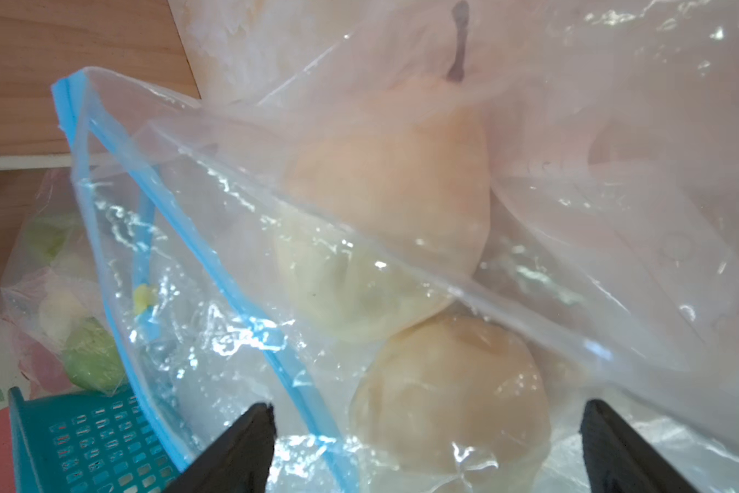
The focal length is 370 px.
what is distance of the blue basket seen at (90, 457) to the camera
Use a full sentence.
From where the picture was taken, the blue basket seen at (90, 457) is about 12.0 inches away.

The blue basket seen at (90, 457): left or right of the hand? Use a full sentence.
To grasp the blue basket seen at (90, 457), the jaws have to slide left.

